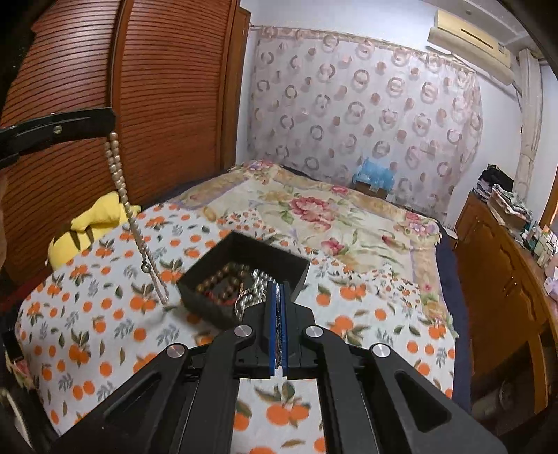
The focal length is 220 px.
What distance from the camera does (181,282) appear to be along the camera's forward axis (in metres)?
0.244

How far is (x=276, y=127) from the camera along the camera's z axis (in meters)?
2.013

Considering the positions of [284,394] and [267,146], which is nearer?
[284,394]

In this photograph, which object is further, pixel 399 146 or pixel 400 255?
pixel 399 146

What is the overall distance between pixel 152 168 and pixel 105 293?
83.5 centimetres

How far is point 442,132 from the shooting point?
1.307 meters

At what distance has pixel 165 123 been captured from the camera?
33.12 inches

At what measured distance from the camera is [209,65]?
879 mm

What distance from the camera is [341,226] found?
1.020 m

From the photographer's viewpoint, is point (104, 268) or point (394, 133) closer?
point (104, 268)

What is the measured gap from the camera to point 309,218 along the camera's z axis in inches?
41.07

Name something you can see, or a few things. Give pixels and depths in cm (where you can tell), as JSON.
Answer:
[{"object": "black open box", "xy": [241, 279], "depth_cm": 30.6}, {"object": "pearl necklace", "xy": [120, 182]}, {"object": "orange-print blanket", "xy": [105, 332], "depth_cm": 20.4}, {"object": "wooden wardrobe", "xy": [70, 70]}, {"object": "silver chain", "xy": [278, 314]}]

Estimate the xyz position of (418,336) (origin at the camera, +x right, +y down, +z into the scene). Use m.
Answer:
(0.217, 0.155, 0.253)

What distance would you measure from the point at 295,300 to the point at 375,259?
65.6 cm

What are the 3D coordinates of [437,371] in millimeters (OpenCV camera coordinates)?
(234, 197, 200)

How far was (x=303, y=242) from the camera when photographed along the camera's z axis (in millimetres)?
873

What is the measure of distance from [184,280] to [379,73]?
2.093 metres

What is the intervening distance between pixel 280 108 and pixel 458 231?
85.21 inches
